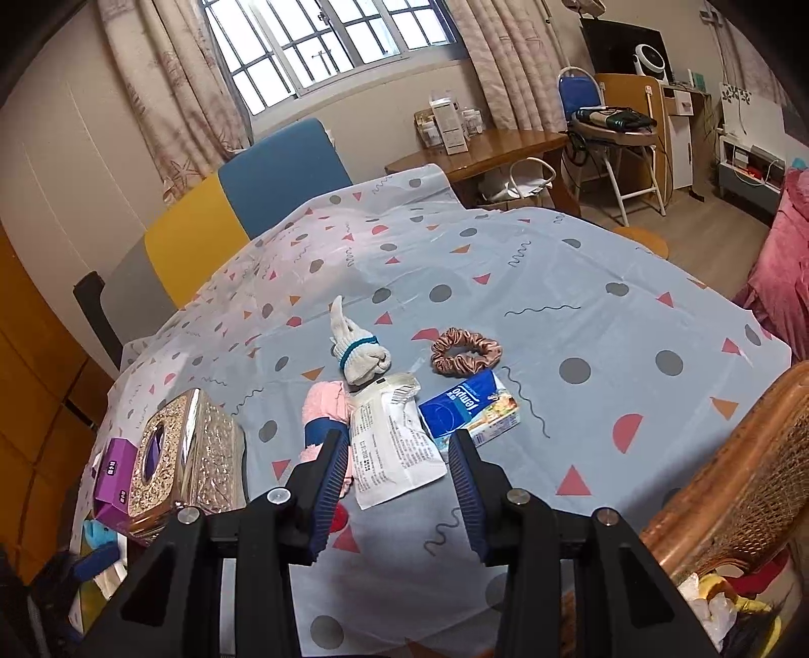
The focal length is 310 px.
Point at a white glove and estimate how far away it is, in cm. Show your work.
Pixel: (369, 359)
Endpoints: (335, 356), (366, 330)
Size in the image = sqrt((366 - 335)^2 + (356 - 330)^2) = 40 px
Real size: about 4.6 cm
Distance from the camera = focal length * real size / size in the image = 310 * 4.6 / 40 = 35.6 cm
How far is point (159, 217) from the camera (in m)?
0.931
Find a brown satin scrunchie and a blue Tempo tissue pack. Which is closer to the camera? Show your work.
Brown satin scrunchie: at (467, 364), depth: about 29.3 cm
Blue Tempo tissue pack: at (479, 405), depth: about 24.7 cm
Comparison: 24.7 < 29.3
Closer to the camera: blue Tempo tissue pack
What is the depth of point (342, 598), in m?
0.190
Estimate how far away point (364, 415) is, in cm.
28.6
